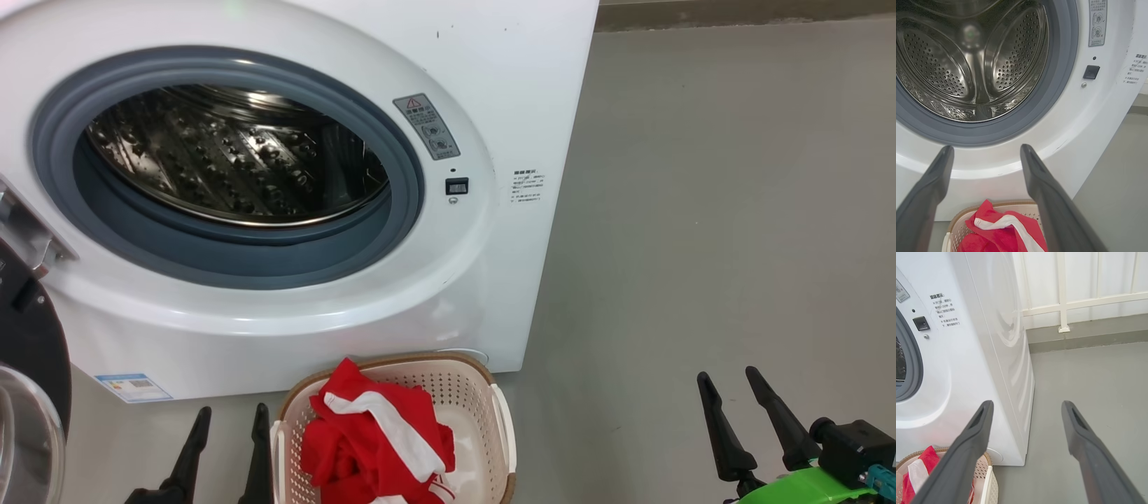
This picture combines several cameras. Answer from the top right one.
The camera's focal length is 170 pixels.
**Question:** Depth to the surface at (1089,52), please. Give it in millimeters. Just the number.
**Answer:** 276

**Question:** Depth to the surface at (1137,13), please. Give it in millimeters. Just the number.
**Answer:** 246

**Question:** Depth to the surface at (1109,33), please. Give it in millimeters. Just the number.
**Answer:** 265

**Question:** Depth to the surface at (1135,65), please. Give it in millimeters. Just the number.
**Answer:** 291

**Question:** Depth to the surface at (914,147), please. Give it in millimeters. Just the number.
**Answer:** 299

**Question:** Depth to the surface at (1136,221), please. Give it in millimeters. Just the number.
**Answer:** 620

